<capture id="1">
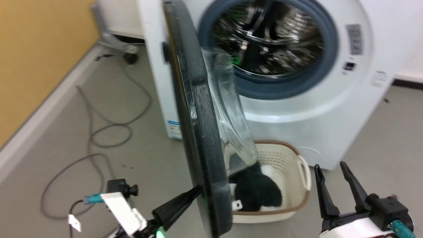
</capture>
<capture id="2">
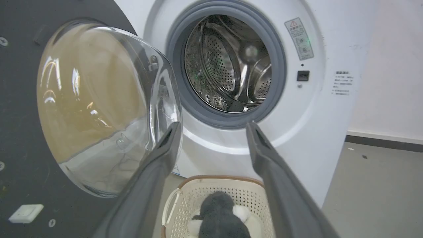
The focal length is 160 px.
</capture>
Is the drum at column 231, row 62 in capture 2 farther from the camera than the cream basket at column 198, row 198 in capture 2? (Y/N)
Y
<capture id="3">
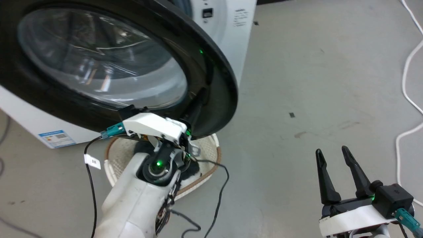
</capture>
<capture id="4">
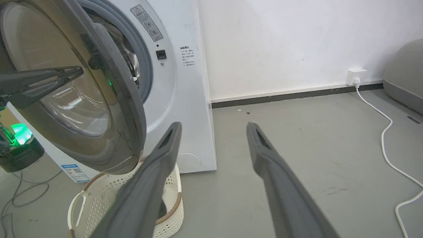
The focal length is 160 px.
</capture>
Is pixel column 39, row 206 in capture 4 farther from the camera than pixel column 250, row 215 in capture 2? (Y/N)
Y
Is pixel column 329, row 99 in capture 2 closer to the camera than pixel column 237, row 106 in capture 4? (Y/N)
Y
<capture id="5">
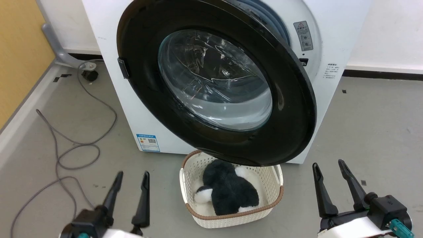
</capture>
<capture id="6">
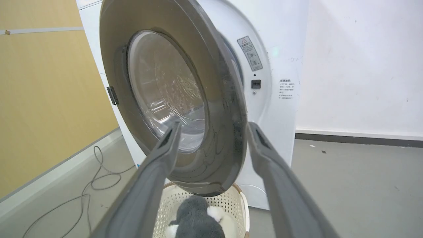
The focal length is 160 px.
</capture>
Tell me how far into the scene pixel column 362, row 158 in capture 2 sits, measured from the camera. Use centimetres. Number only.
69.1
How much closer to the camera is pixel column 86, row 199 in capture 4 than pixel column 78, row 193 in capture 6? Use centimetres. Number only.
29.8
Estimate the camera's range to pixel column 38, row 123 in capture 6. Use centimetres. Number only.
77.9
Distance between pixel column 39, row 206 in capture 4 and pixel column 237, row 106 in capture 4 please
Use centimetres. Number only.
106.4
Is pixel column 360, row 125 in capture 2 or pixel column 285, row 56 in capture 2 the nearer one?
pixel column 285, row 56 in capture 2
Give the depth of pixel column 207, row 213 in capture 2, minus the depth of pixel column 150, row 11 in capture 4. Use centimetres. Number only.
14.1
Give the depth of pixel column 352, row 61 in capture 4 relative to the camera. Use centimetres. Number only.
90.5
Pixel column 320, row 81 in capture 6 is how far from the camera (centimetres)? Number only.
75.9
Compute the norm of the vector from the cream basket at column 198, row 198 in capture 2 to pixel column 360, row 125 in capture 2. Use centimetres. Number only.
80.0
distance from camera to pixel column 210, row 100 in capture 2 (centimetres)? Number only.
77.3
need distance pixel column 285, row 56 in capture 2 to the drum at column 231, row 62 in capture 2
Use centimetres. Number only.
45.7
